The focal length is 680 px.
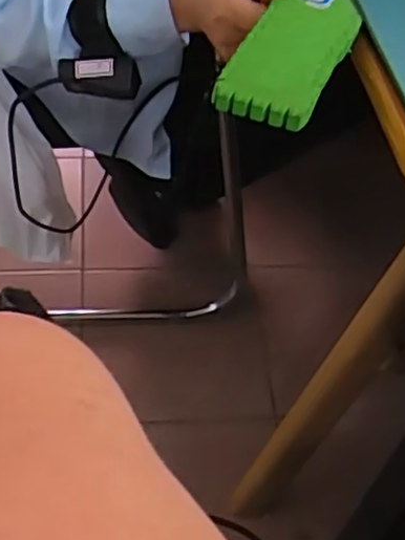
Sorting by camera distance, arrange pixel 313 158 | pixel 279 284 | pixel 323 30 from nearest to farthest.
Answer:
pixel 323 30 < pixel 313 158 < pixel 279 284

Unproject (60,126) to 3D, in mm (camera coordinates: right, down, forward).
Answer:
(-198, -200, 925)

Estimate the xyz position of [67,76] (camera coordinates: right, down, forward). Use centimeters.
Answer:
(-12.5, -18.0, 61.5)

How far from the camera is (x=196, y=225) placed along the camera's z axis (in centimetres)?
139.3

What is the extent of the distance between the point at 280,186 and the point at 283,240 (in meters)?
0.12

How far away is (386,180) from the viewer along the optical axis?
3.791 feet

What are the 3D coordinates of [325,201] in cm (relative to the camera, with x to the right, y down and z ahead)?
(22.2, -12.4, 122.5)

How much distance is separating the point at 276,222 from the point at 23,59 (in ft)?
2.39

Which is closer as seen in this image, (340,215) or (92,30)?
(92,30)

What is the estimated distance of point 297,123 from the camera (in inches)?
15.79

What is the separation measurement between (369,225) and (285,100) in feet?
2.79

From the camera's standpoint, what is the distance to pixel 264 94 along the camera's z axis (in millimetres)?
407

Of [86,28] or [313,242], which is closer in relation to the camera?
[86,28]

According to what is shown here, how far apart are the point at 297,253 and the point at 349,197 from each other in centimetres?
16.1

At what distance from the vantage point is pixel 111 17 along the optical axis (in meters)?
0.61

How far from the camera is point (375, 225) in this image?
1.22 metres

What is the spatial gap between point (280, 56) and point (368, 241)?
85.3 centimetres

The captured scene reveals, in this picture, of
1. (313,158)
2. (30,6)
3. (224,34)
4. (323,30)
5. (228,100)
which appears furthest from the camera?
(313,158)

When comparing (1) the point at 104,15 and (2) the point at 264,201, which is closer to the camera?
(1) the point at 104,15

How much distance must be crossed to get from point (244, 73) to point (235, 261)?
0.97 metres

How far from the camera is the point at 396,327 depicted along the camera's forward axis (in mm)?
690

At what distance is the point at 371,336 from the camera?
26.94 inches

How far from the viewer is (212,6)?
525mm
